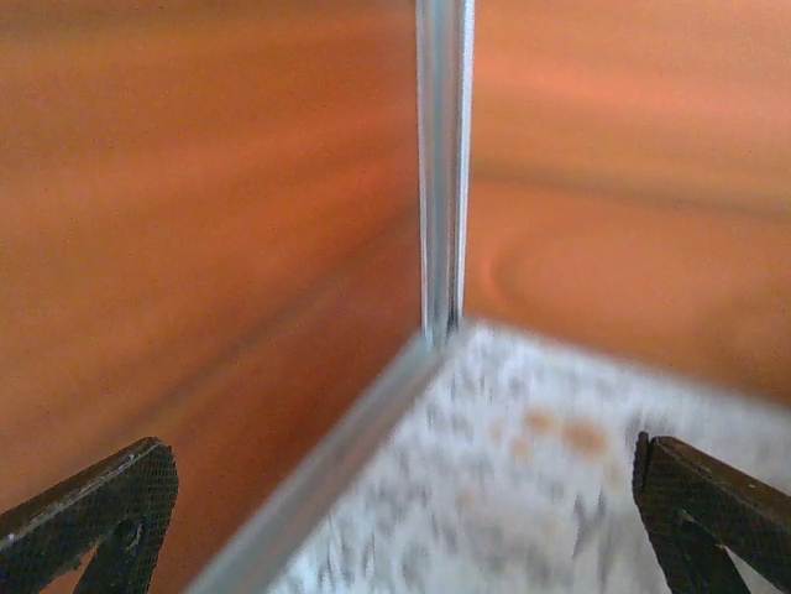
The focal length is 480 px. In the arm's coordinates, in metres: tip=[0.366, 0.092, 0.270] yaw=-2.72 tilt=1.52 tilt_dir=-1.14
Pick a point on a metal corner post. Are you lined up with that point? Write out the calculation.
Metal corner post: pixel (441, 161)
Where the gripper would land, going straight down: below the image
Gap right in the image ≈ 0.038 m
Gap up in the image ≈ 0.425 m
Image right, in the arm's axes = (cos(yaw), sin(yaw)) = (cos(-2.72), sin(-2.72)) = (-0.912, -0.409)
Image up, in the arm's axes = (-sin(yaw), cos(yaw)) = (0.409, -0.912)
Move = gap right × image right + gap up × image up = 0.038 × (-0.912, -0.409) + 0.425 × (0.409, -0.912) = (0.139, -0.403) m
Target = tip + move = (0.366, 0.092) + (0.139, -0.403) = (0.505, -0.311) m
Distance to move = √(0.139² + (-0.403)²) = 0.426 m
Lined up (within 0.02 m)? 0.426 ≥ 0.02, so no
